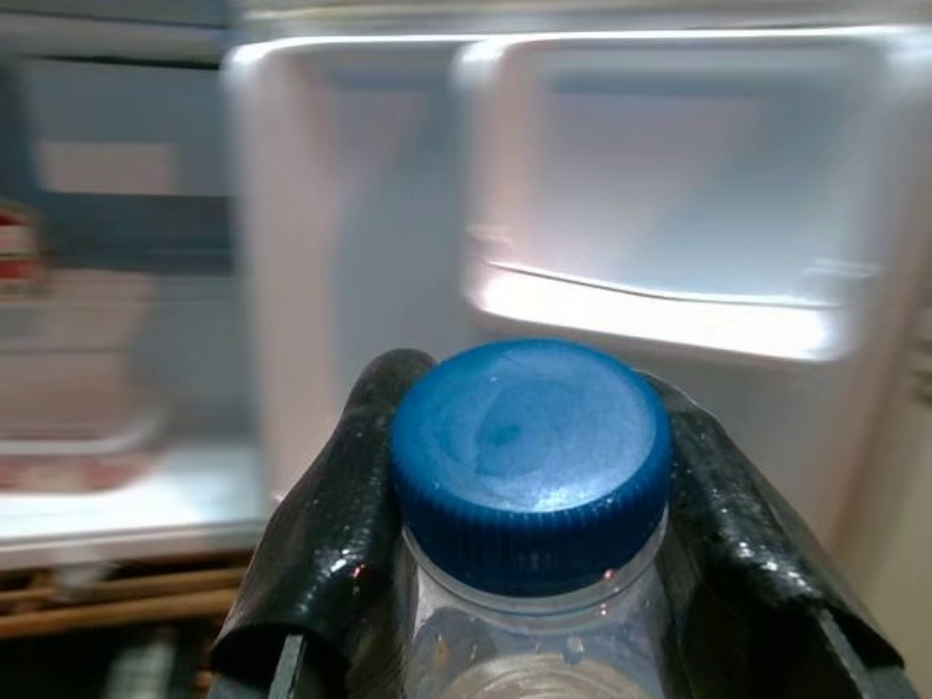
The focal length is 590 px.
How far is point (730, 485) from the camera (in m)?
0.063
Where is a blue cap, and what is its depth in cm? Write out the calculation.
Location: (532, 443)
Endpoints: (393, 468), (669, 468)
Span in pixels = 669 − 393 = 276 px
Physical span ≈ 2.9 cm
Distance from the camera = focal length × physical span ÷ span in pixels = 590 × 2.9 ÷ 276 = 6.2 cm
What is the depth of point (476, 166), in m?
0.296
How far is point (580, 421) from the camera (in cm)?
6.4
